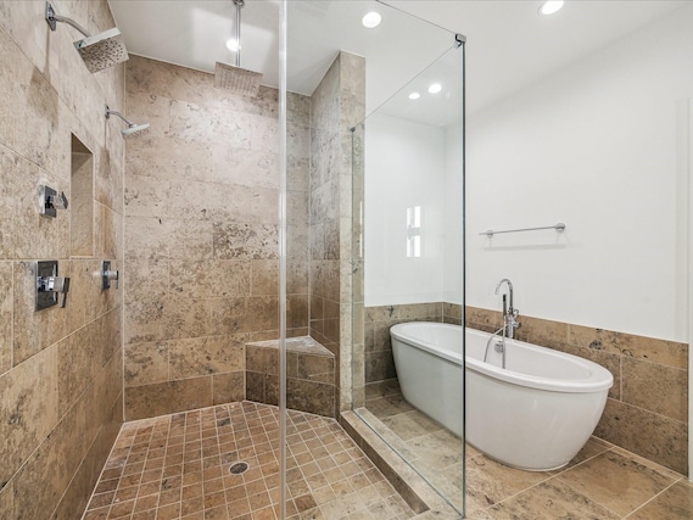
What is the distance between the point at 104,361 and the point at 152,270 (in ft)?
2.44

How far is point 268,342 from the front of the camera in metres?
2.46

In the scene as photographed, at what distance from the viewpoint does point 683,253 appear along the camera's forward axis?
1.70m

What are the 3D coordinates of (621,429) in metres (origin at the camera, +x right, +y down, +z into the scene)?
(1.70, 1.05, 1.91)

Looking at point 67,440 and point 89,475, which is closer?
point 67,440

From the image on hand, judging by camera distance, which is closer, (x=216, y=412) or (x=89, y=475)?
(x=89, y=475)

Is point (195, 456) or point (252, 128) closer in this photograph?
point (195, 456)

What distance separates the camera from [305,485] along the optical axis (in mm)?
1371

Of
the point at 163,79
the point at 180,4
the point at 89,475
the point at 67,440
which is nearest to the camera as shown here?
the point at 67,440

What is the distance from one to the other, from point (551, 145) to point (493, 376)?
1818 millimetres

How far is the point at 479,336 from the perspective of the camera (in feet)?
8.06

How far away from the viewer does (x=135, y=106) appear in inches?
82.1

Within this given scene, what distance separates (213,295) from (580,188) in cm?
286

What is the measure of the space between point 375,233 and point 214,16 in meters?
1.72

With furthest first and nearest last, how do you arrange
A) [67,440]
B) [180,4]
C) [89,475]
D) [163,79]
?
[163,79] → [180,4] → [89,475] → [67,440]

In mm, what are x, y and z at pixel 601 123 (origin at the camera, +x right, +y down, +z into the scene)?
(1694, -914, 2044)

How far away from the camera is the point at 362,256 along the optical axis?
6.26ft

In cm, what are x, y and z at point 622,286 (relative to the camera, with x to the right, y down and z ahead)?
(173, 17, 193)

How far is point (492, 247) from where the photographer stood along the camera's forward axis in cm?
269

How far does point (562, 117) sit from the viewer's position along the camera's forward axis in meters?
2.24

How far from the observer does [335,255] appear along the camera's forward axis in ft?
6.10

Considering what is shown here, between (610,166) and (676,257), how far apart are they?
670 millimetres

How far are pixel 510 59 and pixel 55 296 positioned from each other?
2949mm
